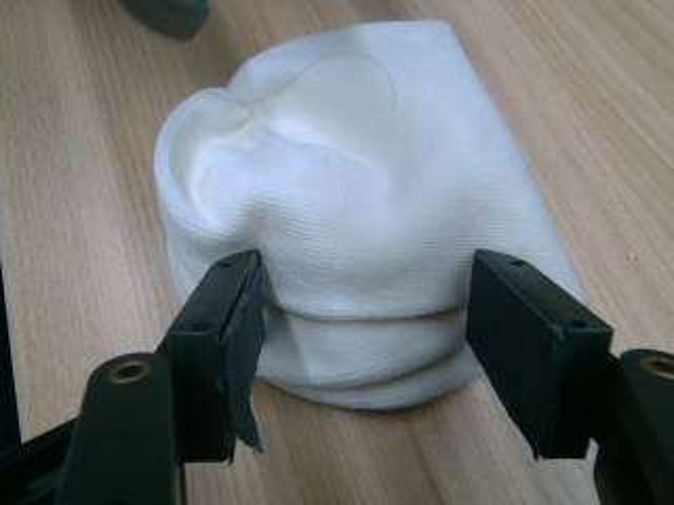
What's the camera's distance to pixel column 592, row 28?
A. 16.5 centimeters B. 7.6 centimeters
A
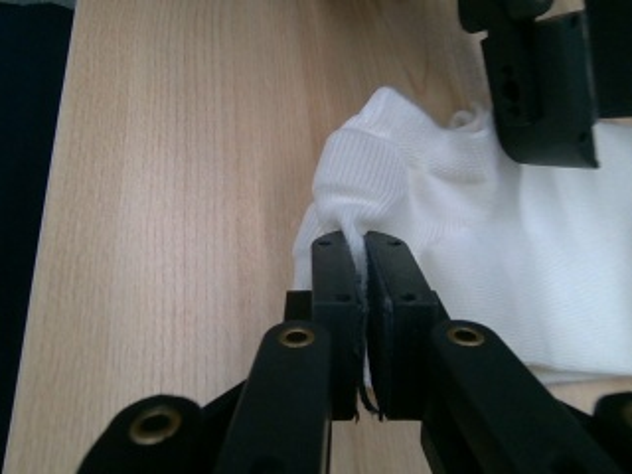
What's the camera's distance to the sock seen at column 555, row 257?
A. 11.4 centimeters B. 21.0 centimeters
A
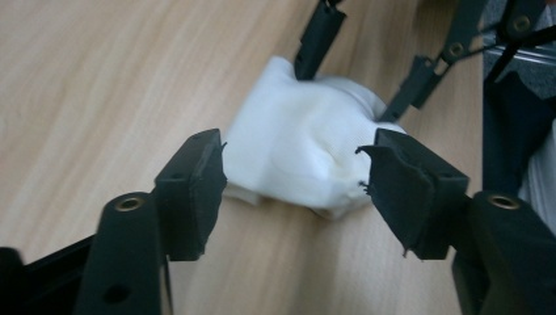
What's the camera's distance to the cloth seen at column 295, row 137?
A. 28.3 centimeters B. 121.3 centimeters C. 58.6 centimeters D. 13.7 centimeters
D
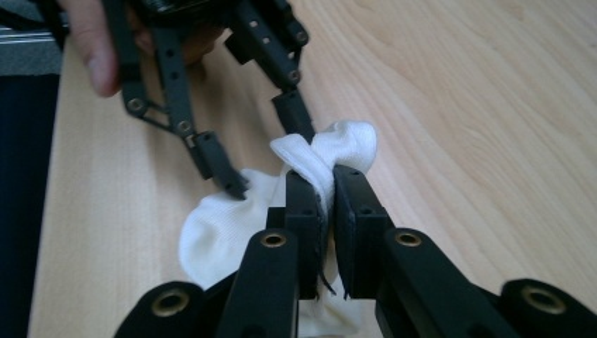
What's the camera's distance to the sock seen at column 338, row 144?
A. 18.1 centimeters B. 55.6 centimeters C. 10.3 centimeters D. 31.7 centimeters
C
